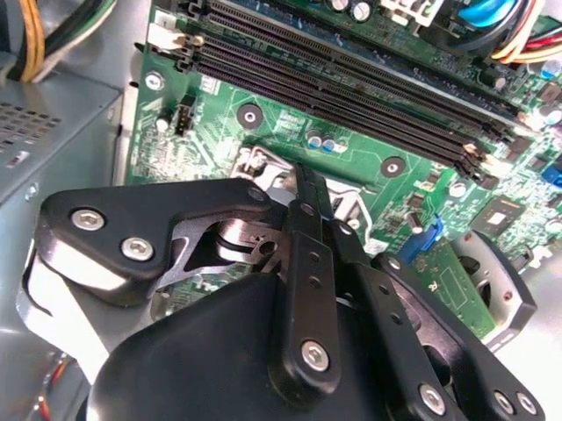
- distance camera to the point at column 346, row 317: 3.5 in
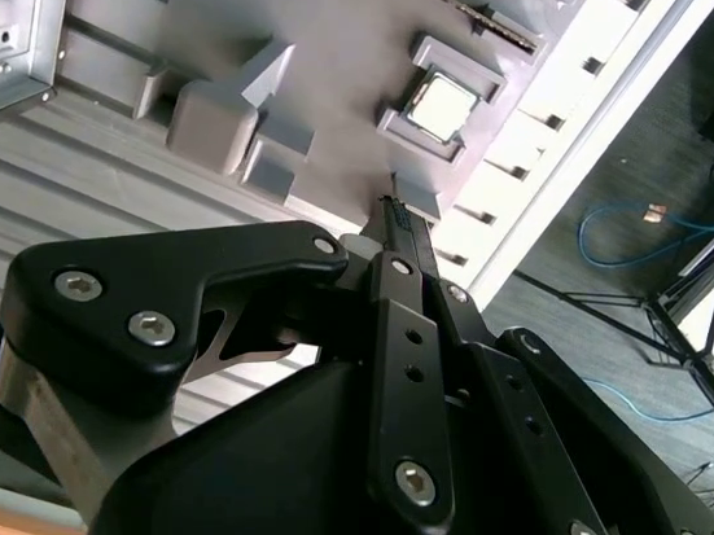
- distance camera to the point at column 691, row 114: 45.5 in
